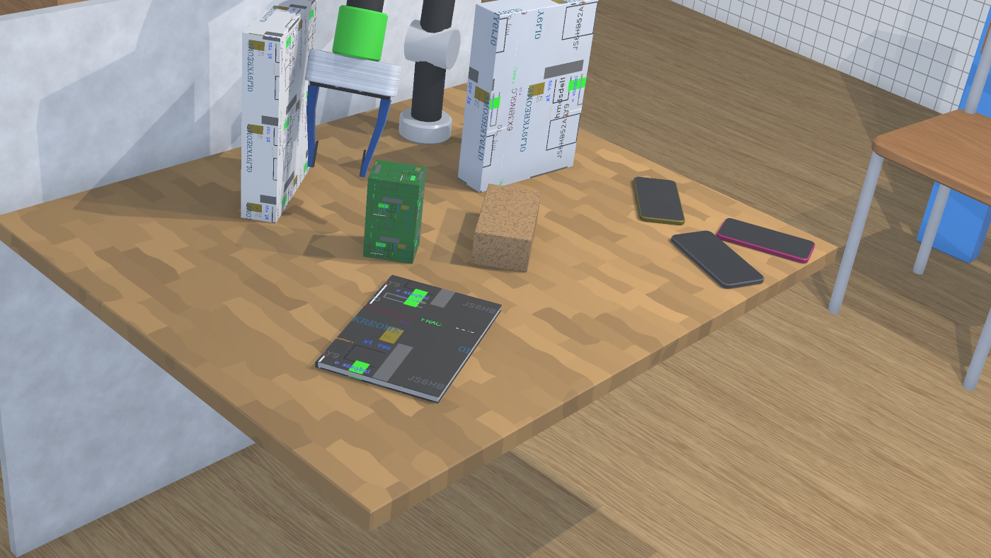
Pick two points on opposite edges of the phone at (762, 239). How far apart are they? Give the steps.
Physical span ≈ 14.5 cm
Edge pixels: (720, 227), (811, 253)
Apparent span = √((811 - 720)² + (253 - 227)²) = 95 px
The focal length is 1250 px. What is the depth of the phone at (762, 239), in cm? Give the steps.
Distance from the camera = focal length × physical span / apparent span = 1250 × 14.5 / 95 = 190.8 cm
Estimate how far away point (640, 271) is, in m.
1.83
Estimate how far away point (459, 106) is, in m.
2.29
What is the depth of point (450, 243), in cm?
184.1
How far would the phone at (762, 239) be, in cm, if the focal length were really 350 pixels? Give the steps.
Distance from the camera = focal length × physical span / apparent span = 350 × 14.5 / 95 = 53.4 cm
